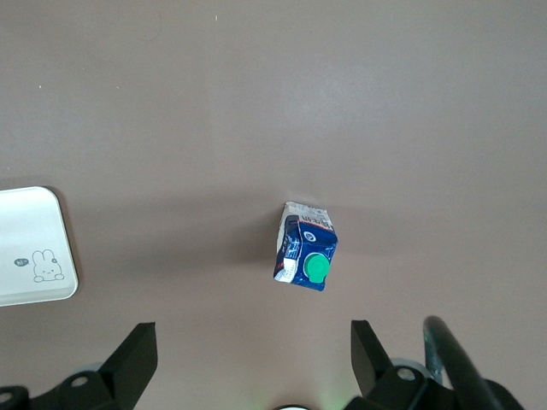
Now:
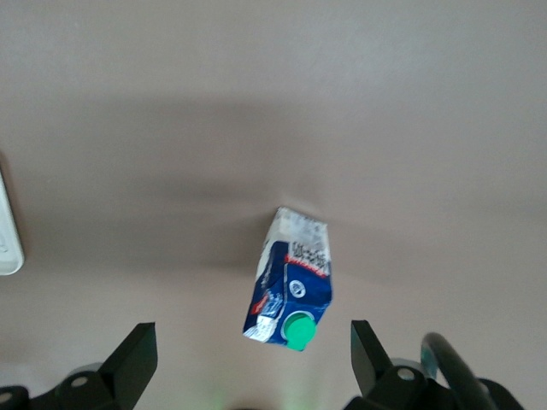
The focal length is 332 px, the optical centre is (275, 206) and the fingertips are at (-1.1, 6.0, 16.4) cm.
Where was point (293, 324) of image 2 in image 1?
[311, 260]
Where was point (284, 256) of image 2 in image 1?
[296, 219]
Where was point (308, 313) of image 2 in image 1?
[321, 254]
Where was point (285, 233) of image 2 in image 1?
[294, 212]
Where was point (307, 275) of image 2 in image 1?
[315, 229]
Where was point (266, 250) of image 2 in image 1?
[281, 228]
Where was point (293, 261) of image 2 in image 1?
[303, 222]
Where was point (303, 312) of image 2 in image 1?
[318, 253]
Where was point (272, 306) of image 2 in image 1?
[292, 248]
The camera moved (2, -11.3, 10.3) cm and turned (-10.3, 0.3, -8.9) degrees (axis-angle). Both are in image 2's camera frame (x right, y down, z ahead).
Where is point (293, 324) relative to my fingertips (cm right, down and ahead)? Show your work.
Same point in image 1: (311, 260)
Lens distortion: small
Without the rotation = (311, 260) rotated by (10.3, -0.3, 8.9) degrees = (305, 205)
Disparity in y = 205 - 324 = -119 px
Pixels from centre = 205 - 206 = -1 px
Depth = (focal length · move down - pixels from centre · move ahead) / disparity = (332 · (-11.3) - (-1) · 10.3) / (-119) = (-3751.6 - (-10.3)) / (-119) = -3741.3 / (-119) = 31.4 cm
Right of the camera = (x - centre x) · depth / focal length = (293 - 275) · 31.4 / 332 = 1.7 cm
Down from the camera = (y - centre y) · depth / focal length = (324 - 206) · 31.4 / 332 = 11.2 cm
Offset = (right, down, depth) - fingertips = (1.7, 11.2, 31.4) - (-1.1, 6.0, 16.4) = (2.8, 5.2, 15.0) cm
Between the fingers? no
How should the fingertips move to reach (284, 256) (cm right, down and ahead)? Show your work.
Same point in image 1: (296, 219)
Lens distortion: small
Without the rotation = (296, 219) rotated by (10.3, -0.3, 8.9) degrees = (297, 162)
Disparity in y = 162 - 256 = -94 px
Pixels from centre = 162 - 206 = -44 px
Depth = (focal length · move down - pixels from centre · move ahead) / disparity = (332 · (-11.3) - (-44) · 10.3) / (-94) = (-3751.6 - (-453.2)) / (-94) = -3298.4 / (-94) = 35.1 cm
Right of the camera = (x - centre x) · depth / focal length = (284 - 275) · 35.1 / 332 = 1.0 cm
Down from the camera = (y - centre y) · depth / focal length = (256 - 206) · 35.1 / 332 = 5.3 cm
Offset = (right, down, depth) - fingertips = (1.0, 5.3, 35.1) - (-1.1, 6.0, 16.4) = (2.1, -0.7, 18.7) cm
Between the fingers? no
